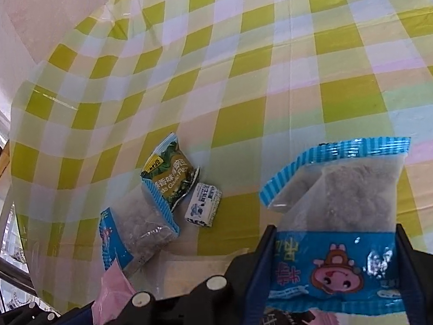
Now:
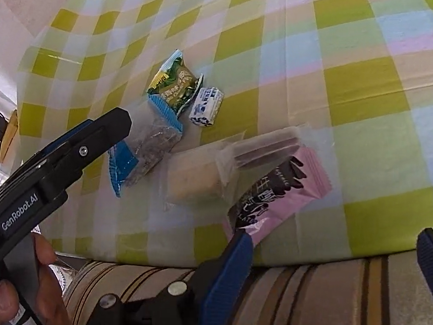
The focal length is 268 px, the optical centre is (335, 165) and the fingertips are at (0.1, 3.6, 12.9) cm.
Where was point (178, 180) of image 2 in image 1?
[176, 290]
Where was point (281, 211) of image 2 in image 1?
out of view
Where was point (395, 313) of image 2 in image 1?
out of view
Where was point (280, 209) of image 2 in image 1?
out of view
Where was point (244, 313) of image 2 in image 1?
out of view
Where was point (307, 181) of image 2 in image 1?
out of view
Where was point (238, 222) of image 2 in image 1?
out of view
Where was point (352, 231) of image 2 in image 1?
out of view
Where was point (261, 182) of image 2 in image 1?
[268, 319]
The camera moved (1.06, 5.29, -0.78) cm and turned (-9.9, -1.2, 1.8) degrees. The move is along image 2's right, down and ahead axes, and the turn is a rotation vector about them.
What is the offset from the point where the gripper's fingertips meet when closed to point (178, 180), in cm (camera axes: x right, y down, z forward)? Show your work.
Match in image 1: (176, 290)
Lens distortion: too large to triangulate
Estimated depth ~ 17.7 cm
Right of the camera ~ -11.8 cm
Down from the camera ~ 1.1 cm
Offset = (right, down, depth) - fingertips = (-11.8, 1.1, 17.7) - (0.1, 3.6, 12.9) = (-11.9, -2.5, 4.8) cm
Is that point where the fingertips would close? no
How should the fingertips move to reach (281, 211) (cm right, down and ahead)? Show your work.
Match in image 1: out of view, so can't triangulate
Estimated depth ~ 15.7 cm
Right of the camera = (x - centre x) * depth / focal length = (281 - 335) * 15.7 / 268 = -3.2 cm
Down from the camera = (y - centre y) * depth / focal length = (211 - 165) * 15.7 / 268 = 2.7 cm
Offset = (right, down, depth) - fingertips = (-3.2, 2.7, 15.7) - (0.1, 3.6, 12.9) = (-3.3, -0.9, 2.8) cm
Is that point where the fingertips would close? no
